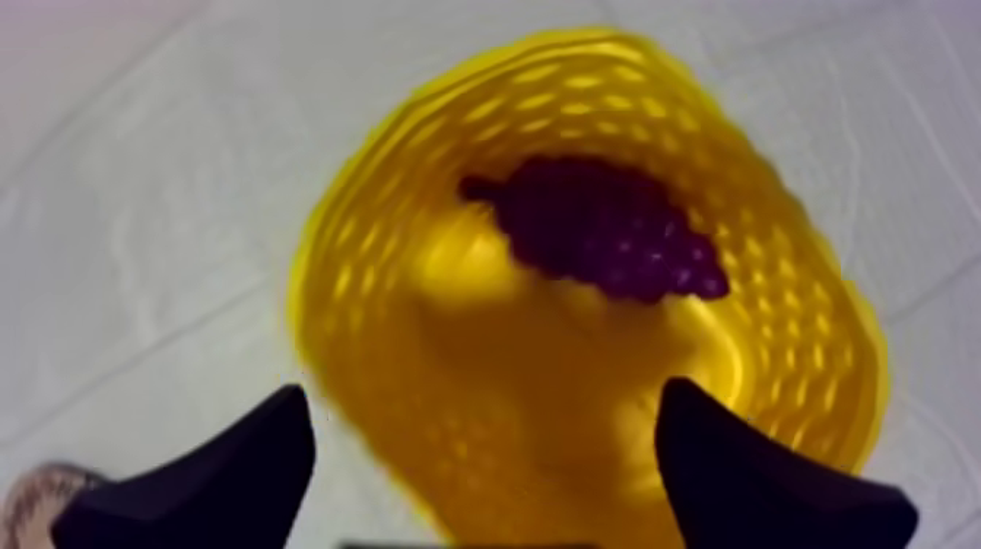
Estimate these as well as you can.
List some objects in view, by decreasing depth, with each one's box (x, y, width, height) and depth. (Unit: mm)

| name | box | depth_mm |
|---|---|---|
| yellow plastic basket | [291, 29, 597, 519] | 289 |
| purple grape bunch | [460, 156, 270, 148] | 267 |

